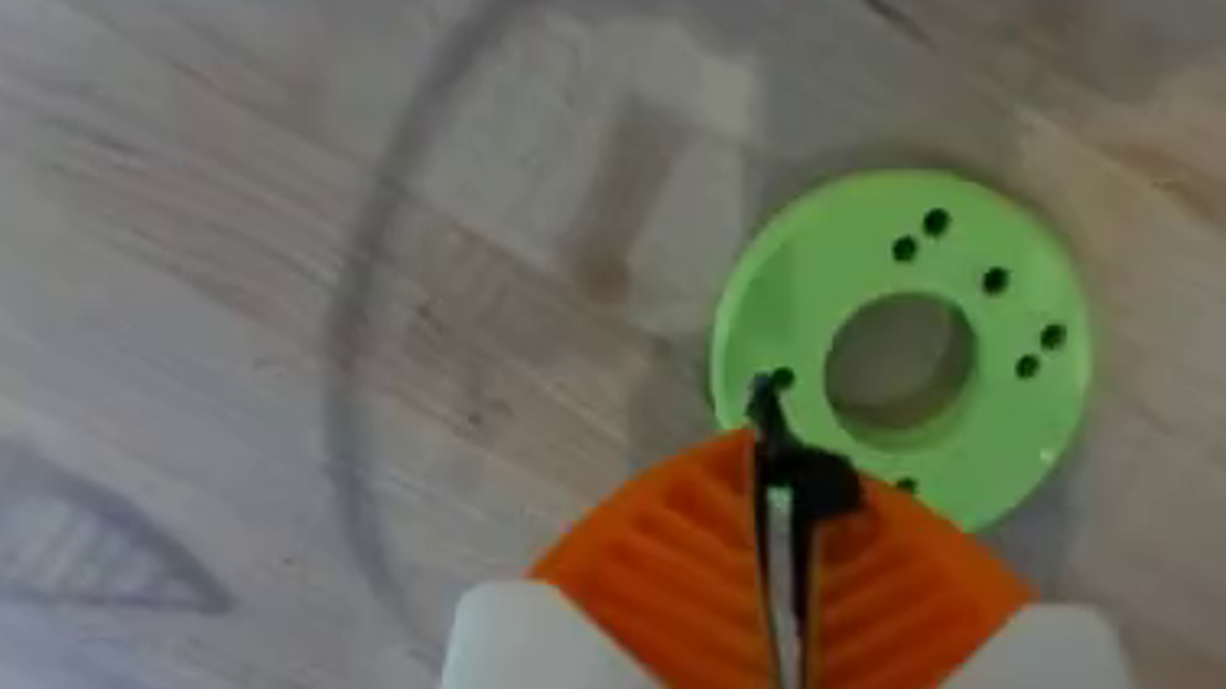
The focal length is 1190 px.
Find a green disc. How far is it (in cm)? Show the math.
Pixel: (902, 232)
Edge pixels: (742, 258), (1086, 404)
Apparent size = sqrt((1086 - 742)^2 + (404 - 258)^2) = 374 px
Physical size: about 8.8 cm
Distance = focal length * physical size / apparent size = 1190 * 8.8 / 374 = 28.0 cm
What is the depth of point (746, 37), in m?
0.27
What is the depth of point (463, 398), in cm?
29.0
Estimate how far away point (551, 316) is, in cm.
28.5
